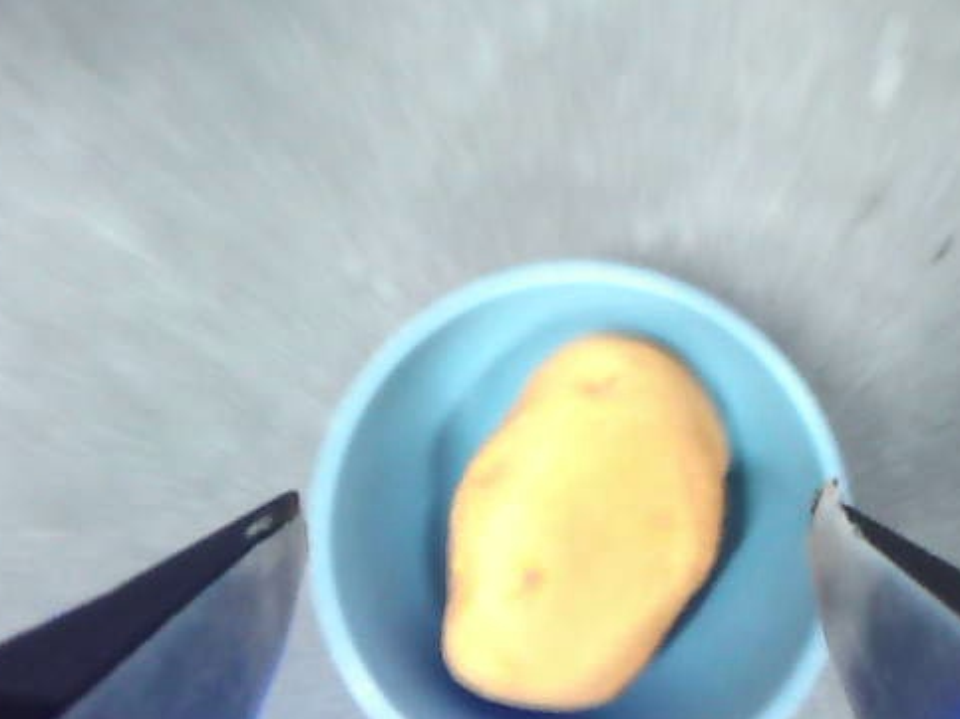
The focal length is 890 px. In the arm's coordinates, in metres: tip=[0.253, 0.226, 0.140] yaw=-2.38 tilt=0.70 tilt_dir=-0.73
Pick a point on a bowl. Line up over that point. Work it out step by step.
Bowl: at (734, 668)
Where the gripper would land: (573, 560)
Offset right in the picture ≈ 0.039 m
Offset up in the picture ≈ -0.022 m
Picture right, in the arm's axes = (cos(yaw), sin(yaw)) = (cos(-2.38), sin(-2.38)) = (-0.724, -0.690)
Picture up, in the arm's axes = (-sin(yaw), cos(yaw)) = (0.690, -0.724)
Move = offset right · picture right + offset up · picture up = 0.039 · (-0.724, -0.690) + (-0.022) · (0.690, -0.724) = (-0.043, -0.011) m
Target = tip + move = (0.253, 0.226) + (-0.043, -0.011) = (0.210, 0.215) m
Distance to move = √((-0.043)² + (-0.011)²) = 0.044 m
Lined up before moving (within 0.02 m)? 0.044 ≥ 0.02, so no
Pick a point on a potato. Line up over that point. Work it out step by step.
Potato: at (589, 503)
Where the gripper would land: (573, 560)
Offset right in the picture ≈ 0.004 m
Offset up in the picture ≈ 0.013 m
Picture right, in the arm's axes = (cos(yaw), sin(yaw)) = (cos(-2.38), sin(-2.38)) = (-0.724, -0.690)
Picture up, in the arm's axes = (-sin(yaw), cos(yaw)) = (0.690, -0.724)
Move = offset right · picture right + offset up · picture up = 0.004 · (-0.724, -0.690) + 0.013 · (0.690, -0.724) = (0.006, -0.012) m
Target = tip + move = (0.253, 0.226) + (0.006, -0.012) = (0.259, 0.214) m
Distance to move = √(0.006² + (-0.012)²) = 0.013 m
Lined up before moving (within 0.02 m)? 0.013 < 0.02, so yes
